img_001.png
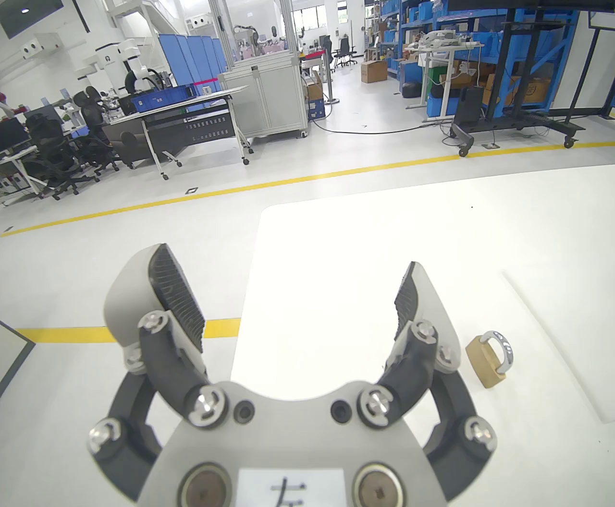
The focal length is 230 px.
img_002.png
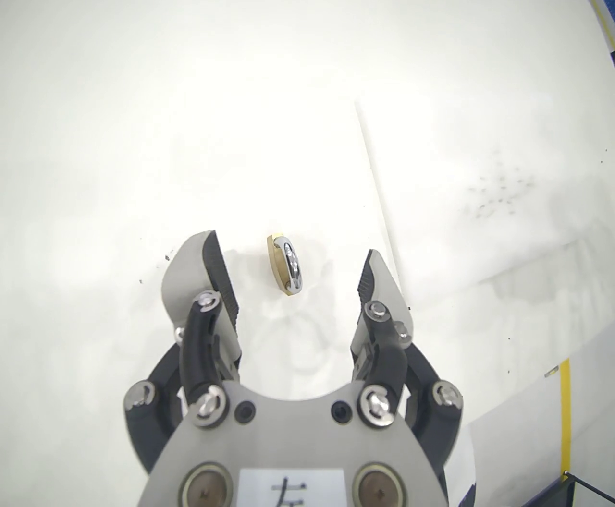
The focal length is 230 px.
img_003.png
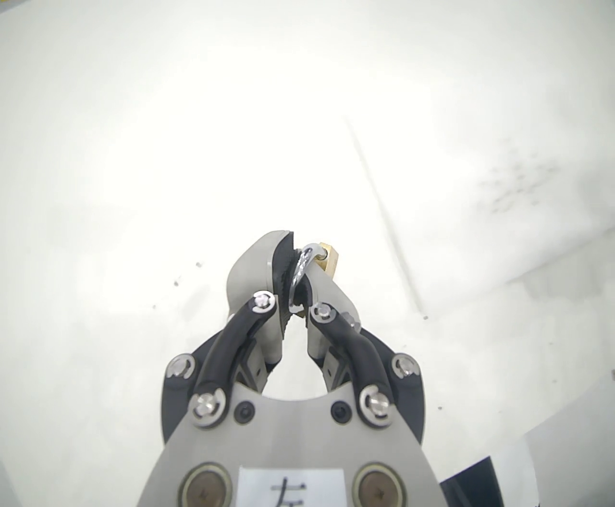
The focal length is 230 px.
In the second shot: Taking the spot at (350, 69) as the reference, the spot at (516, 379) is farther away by 6 cm.
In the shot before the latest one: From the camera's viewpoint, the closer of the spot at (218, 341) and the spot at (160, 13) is the spot at (218, 341).
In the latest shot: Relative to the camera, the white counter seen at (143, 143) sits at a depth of 19 cm.
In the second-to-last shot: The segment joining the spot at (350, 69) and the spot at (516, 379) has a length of 39 cm.
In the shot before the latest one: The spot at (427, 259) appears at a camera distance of 22 cm.
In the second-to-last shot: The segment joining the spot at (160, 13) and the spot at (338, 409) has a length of 28 cm.
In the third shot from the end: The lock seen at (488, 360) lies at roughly 22 cm from the camera.
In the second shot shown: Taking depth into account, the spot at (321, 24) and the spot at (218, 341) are 27 cm apart.
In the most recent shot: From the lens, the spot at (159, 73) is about 20 cm away.
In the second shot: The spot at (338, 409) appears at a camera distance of 6 cm.
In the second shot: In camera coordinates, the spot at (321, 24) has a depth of 20 cm.
